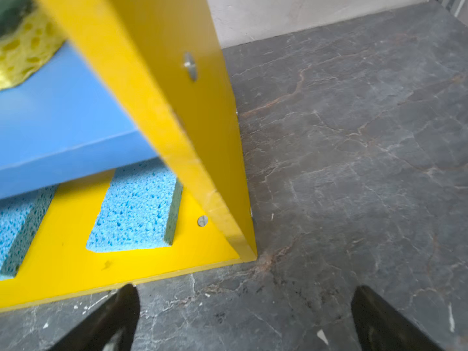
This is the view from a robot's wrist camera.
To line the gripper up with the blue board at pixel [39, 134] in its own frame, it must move 64 millimetres up.
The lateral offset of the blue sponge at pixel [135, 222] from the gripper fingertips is 100 millimetres left.
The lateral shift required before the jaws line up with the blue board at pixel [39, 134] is 74 millimetres left.
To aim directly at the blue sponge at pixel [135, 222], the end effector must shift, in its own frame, down.
